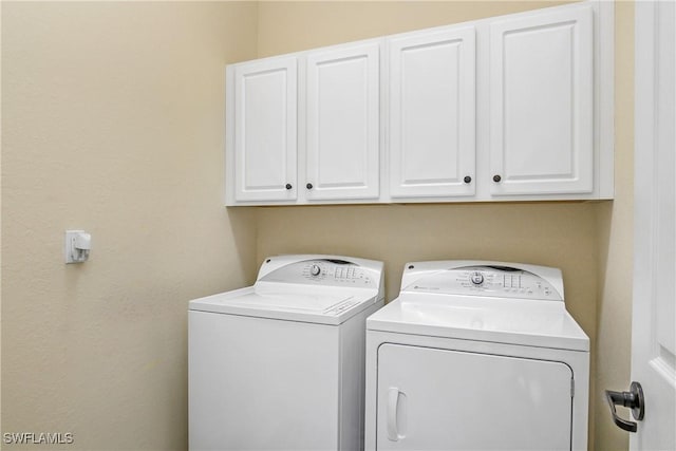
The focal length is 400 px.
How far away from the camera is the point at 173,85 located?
68.6 inches

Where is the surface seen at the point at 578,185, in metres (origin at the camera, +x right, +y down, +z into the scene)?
(0.87, -0.15, 1.45)

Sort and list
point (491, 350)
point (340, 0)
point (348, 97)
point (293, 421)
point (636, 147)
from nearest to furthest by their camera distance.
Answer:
1. point (636, 147)
2. point (491, 350)
3. point (293, 421)
4. point (348, 97)
5. point (340, 0)

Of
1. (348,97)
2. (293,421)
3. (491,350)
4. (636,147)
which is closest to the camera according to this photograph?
(636,147)

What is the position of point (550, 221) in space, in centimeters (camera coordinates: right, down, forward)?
(95, -2, 178)

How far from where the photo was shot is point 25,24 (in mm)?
1199

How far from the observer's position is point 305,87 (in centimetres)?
189

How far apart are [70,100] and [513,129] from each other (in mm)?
1575

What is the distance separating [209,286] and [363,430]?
0.97 metres

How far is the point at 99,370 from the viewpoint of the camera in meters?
1.45

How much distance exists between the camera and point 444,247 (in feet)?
6.39

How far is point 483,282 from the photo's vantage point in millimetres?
1706

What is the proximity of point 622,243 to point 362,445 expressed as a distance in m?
1.22

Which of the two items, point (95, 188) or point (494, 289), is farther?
point (494, 289)

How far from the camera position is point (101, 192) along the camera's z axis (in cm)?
144

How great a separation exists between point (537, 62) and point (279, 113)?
3.66 ft

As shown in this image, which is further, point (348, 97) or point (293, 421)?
point (348, 97)

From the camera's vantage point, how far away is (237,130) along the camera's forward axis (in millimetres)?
2029

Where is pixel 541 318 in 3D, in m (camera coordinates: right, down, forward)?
(0.72, 0.33, 1.43)

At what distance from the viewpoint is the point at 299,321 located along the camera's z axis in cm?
148

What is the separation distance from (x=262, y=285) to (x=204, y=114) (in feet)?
2.95

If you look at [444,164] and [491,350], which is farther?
[444,164]

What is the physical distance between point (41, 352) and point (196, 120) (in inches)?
43.8
